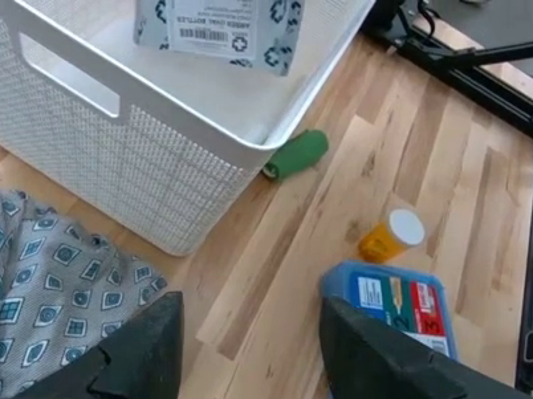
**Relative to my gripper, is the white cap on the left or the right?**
right

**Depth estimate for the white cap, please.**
47.8 cm

